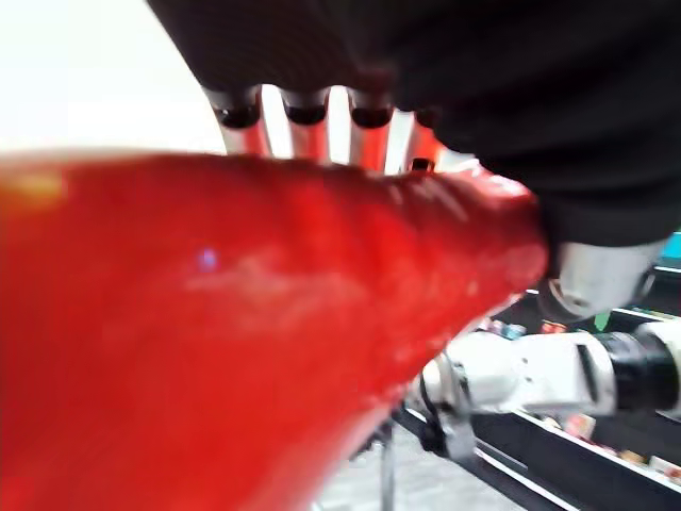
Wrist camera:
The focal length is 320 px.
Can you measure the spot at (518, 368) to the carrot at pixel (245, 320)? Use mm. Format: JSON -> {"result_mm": 271}
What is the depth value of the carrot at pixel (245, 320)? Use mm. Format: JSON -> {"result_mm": 37}
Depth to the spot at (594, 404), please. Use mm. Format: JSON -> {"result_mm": 237}
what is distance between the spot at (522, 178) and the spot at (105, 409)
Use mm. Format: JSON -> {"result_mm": 71}
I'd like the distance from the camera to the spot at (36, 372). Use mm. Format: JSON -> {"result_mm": 29}
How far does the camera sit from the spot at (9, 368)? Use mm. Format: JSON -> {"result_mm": 28}
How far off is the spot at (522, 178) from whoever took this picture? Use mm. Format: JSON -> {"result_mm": 61}
